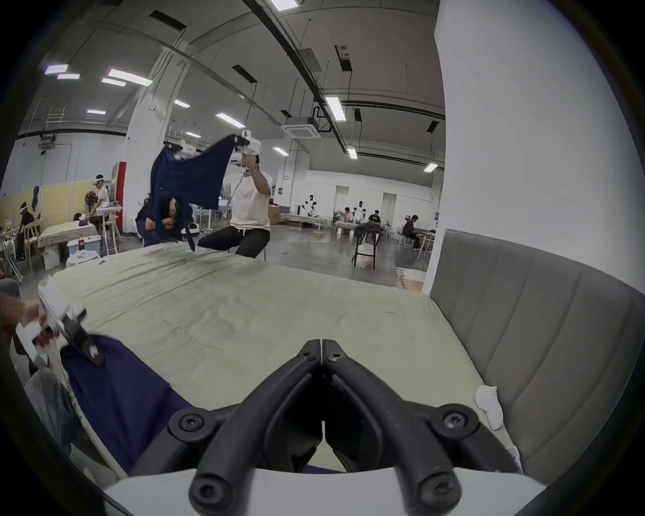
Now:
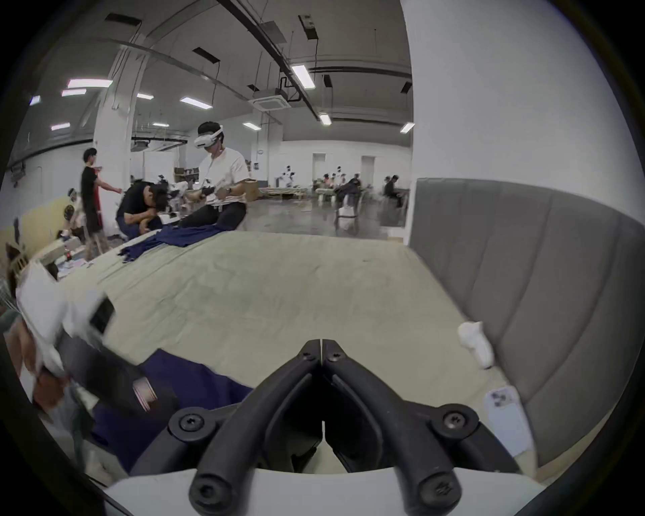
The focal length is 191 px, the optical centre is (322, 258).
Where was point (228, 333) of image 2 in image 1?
[249, 380]
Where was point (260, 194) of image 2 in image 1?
[281, 219]
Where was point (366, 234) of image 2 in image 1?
[382, 274]
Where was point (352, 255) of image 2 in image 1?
[376, 305]
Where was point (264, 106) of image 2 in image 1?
[295, 133]
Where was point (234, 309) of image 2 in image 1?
[256, 353]
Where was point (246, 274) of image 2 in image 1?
[268, 314]
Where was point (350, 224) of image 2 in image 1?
[368, 262]
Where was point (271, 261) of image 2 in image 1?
[294, 302]
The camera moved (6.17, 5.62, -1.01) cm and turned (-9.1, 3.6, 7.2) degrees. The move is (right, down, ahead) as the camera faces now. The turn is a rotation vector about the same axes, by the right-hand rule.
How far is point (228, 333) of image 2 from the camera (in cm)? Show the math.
Match in image 1: (249, 380)
Lens distortion: too large to triangulate
Estimated depth ~ 37.3 cm
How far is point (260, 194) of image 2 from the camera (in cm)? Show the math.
Match in image 1: (281, 219)
Lens distortion: small
Corrected for the turn = (281, 219) rotated by (9.1, -3.6, -7.2) degrees = (259, 192)
Shift in y = 192 - 194 = -2 px, too small to triangulate
Estimated depth ~ 783.3 cm
